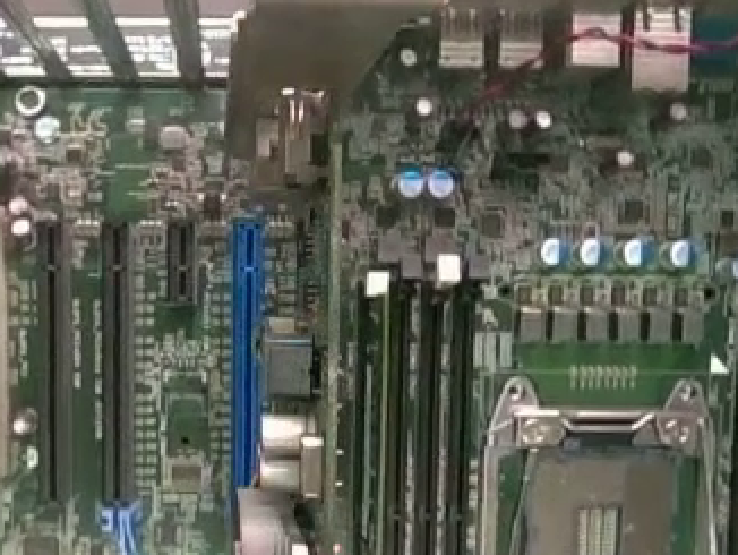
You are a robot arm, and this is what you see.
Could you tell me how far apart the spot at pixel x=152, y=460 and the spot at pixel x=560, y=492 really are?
0.133 metres
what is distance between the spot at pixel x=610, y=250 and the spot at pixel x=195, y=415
0.143 metres
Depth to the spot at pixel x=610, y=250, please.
0.301 metres
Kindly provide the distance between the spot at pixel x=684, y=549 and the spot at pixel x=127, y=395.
0.189 metres
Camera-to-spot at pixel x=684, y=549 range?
0.303 metres
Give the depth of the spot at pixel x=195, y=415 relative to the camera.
0.280 metres
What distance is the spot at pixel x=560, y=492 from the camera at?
0.297 metres
